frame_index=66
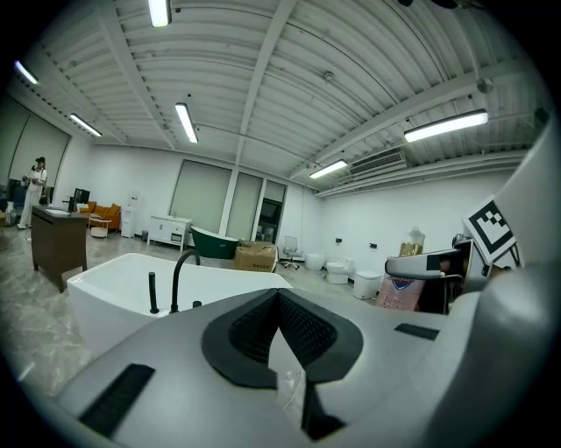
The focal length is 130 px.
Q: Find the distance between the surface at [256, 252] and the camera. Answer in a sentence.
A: The image puts the surface at [256, 252] at a depth of 2.61 m.
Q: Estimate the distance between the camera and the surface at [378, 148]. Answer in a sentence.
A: The distance between the lens and the surface at [378, 148] is 1.94 m.
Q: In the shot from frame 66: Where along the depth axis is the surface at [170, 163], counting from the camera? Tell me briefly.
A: The scene depth at the surface at [170, 163] is 3.14 m.
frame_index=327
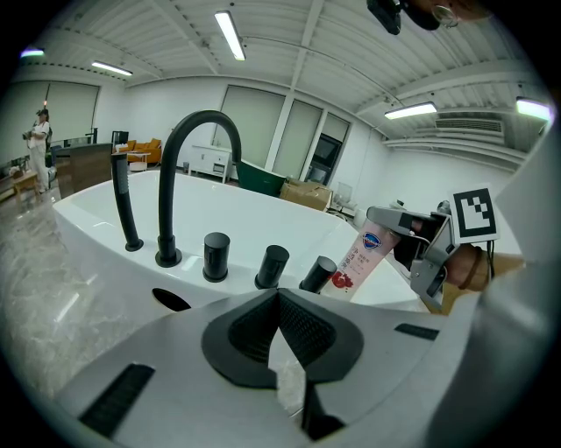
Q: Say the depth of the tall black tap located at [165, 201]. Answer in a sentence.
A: The distance between the lens and the tall black tap located at [165, 201] is 0.17 m.
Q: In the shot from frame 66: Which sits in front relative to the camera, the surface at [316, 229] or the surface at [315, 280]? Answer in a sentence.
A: Between the surface at [315, 280] and the surface at [316, 229], the nearer to the camera turns out to be the surface at [315, 280].
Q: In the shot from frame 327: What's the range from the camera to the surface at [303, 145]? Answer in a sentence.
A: From where the picture was taken, the surface at [303, 145] is about 3.17 m away.
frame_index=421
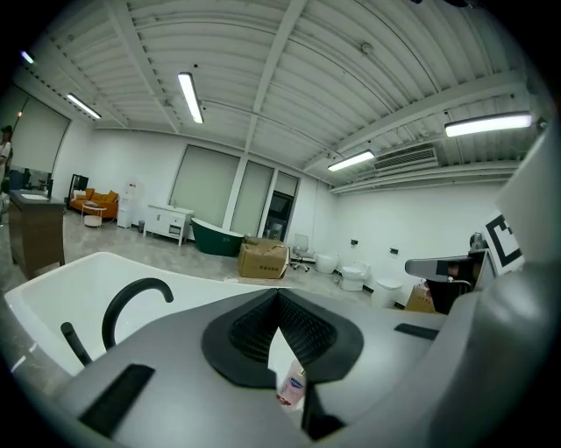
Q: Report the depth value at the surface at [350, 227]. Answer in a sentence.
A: The distance from the camera to the surface at [350, 227] is 3.56 m.
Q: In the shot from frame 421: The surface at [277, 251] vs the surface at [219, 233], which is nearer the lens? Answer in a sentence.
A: In the depth comparison of the surface at [277, 251] and the surface at [219, 233], the closer one is the surface at [277, 251].
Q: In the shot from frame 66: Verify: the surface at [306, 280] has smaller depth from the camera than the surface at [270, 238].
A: Yes.
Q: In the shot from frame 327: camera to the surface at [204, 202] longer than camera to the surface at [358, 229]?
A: No.
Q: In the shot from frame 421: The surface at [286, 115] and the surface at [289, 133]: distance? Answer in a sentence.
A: The vector from the surface at [286, 115] to the surface at [289, 133] has a length of 0.52 m.
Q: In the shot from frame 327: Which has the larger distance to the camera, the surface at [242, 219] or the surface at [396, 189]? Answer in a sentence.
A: Comparing how far the surface at [242, 219] and the surface at [396, 189] are from the camera, the farther is the surface at [396, 189].
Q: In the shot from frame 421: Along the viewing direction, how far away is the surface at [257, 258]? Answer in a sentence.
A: The distance between the lens and the surface at [257, 258] is 2.15 m.
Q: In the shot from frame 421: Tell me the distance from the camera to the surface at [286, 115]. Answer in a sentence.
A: The range from the camera to the surface at [286, 115] is 1.92 m.
